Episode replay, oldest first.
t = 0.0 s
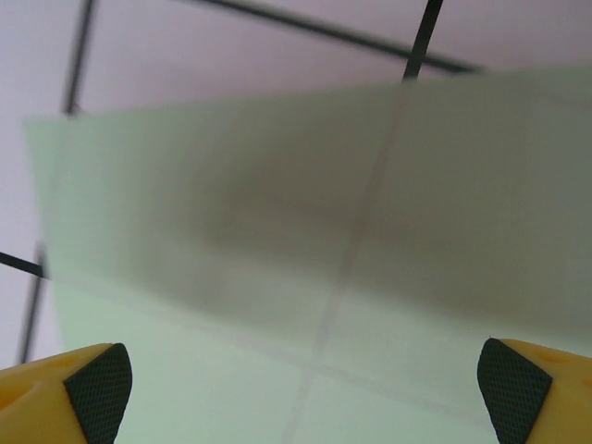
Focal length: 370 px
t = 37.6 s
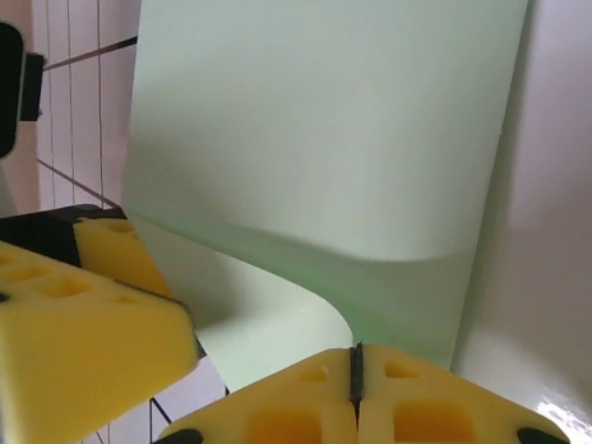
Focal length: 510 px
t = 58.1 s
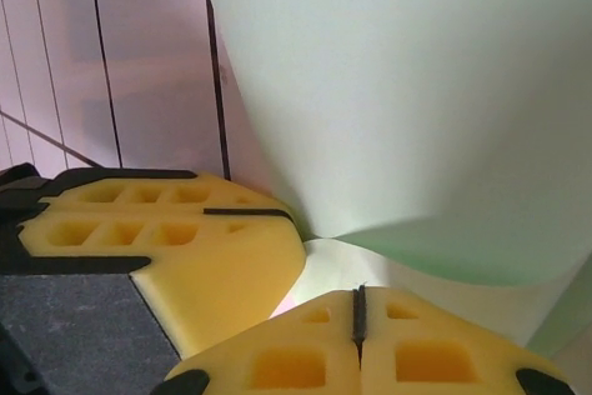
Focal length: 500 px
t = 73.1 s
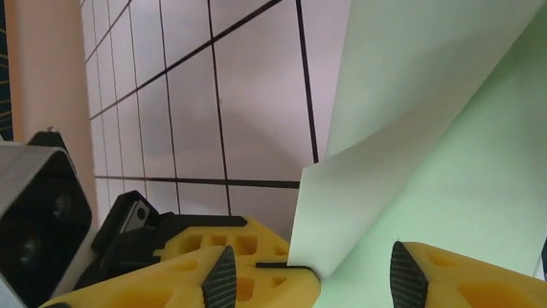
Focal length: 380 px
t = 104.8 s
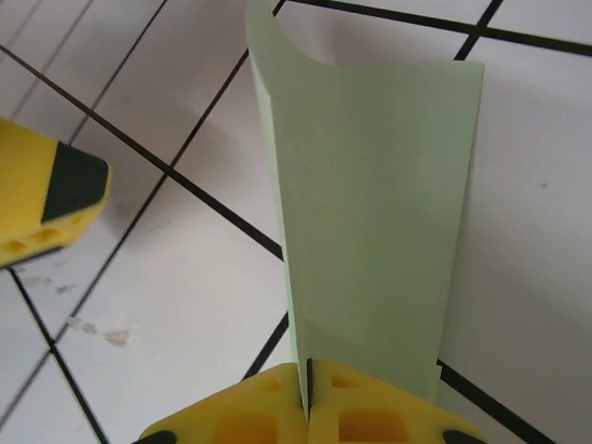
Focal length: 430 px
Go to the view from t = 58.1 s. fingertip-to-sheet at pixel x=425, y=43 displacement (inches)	0.5 right, 1.8 up, 0.9 forward
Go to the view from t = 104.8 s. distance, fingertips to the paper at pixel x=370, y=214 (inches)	2.5
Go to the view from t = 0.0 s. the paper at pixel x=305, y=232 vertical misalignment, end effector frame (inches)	0.8 up
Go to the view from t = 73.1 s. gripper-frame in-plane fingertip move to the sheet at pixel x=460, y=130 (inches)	2.0 right, 0.5 up
